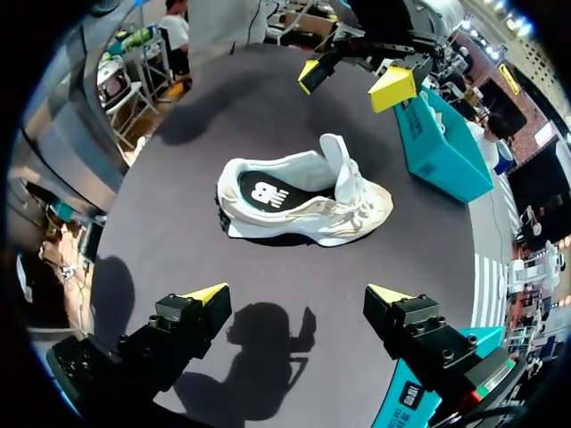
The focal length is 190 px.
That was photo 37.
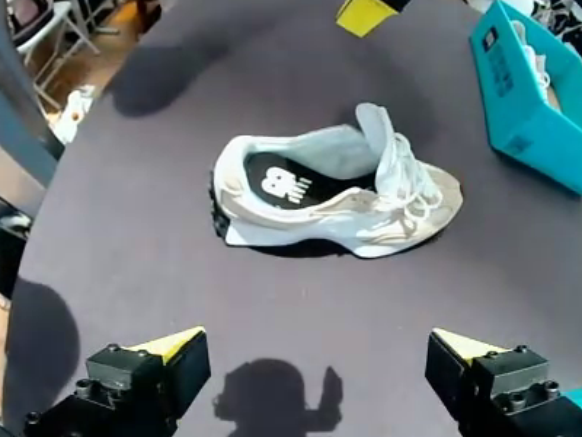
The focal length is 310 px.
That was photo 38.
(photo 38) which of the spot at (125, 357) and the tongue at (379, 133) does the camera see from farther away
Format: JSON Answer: {"value": "tongue at (379, 133)"}
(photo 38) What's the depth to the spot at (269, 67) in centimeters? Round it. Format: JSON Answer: {"value_cm": 43}
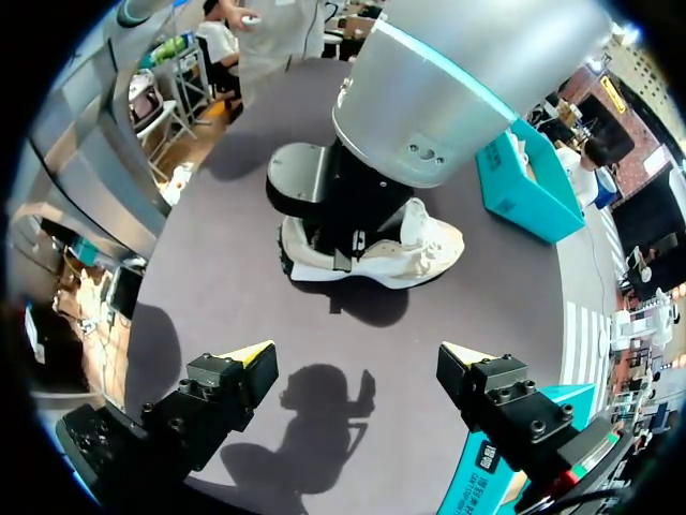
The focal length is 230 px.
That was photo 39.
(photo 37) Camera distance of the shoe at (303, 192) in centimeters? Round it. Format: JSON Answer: {"value_cm": 29}
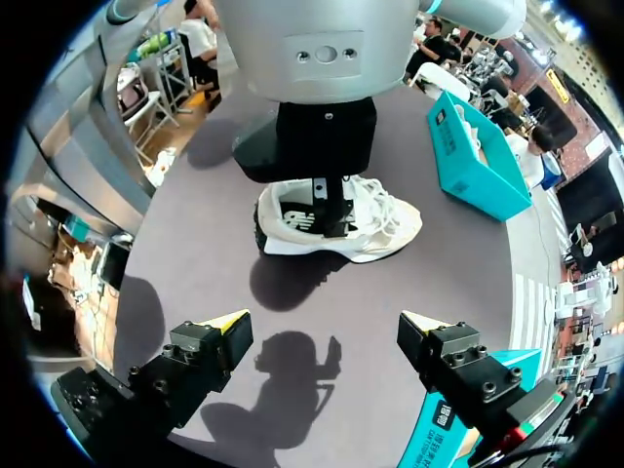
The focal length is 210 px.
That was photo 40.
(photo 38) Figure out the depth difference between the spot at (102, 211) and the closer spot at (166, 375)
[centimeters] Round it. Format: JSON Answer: {"value_cm": 26}
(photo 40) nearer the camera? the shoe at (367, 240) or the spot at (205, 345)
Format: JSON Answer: {"value": "spot at (205, 345)"}
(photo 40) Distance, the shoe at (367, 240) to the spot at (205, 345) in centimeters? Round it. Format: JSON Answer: {"value_cm": 27}
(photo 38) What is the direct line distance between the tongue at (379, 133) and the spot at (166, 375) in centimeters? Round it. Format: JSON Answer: {"value_cm": 24}
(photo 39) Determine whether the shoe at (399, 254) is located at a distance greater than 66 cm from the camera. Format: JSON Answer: {"value": false}
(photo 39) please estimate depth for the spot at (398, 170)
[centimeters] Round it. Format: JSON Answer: {"value_cm": 12}
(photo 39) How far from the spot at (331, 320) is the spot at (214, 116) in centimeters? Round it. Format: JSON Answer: {"value_cm": 212}
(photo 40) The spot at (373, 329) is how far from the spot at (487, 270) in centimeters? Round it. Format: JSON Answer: {"value_cm": 36}
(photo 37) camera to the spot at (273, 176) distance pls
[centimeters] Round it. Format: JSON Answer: {"value_cm": 26}
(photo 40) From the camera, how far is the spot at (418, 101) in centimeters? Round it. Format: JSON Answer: {"value_cm": 63}
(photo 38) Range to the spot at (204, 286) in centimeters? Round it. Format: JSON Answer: {"value_cm": 32}
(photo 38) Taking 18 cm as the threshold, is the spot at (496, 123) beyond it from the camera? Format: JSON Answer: {"value": true}
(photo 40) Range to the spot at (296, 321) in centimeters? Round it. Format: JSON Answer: {"value_cm": 31}
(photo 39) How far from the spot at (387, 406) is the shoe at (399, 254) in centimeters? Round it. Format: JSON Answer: {"value_cm": 23}
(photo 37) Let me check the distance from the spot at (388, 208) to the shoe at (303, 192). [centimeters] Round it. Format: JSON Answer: {"value_cm": 15}
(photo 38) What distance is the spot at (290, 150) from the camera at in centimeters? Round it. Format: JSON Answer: {"value_cm": 30}
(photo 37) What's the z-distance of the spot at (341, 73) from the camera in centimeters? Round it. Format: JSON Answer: {"value_cm": 55}
